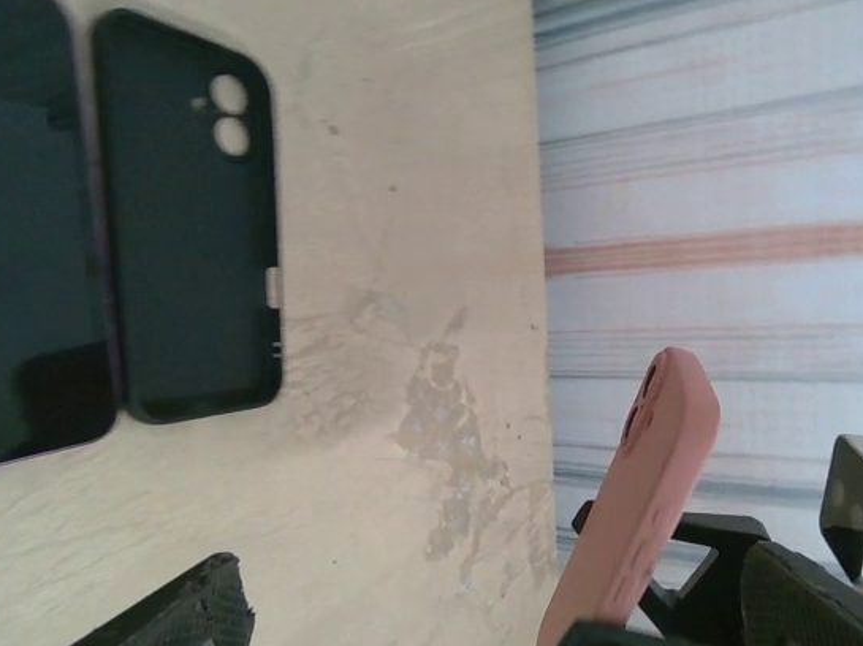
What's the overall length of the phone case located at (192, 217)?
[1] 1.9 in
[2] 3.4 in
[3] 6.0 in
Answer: 3
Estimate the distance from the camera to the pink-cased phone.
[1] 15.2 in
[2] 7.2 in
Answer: 2
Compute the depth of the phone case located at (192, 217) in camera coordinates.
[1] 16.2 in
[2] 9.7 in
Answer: 2
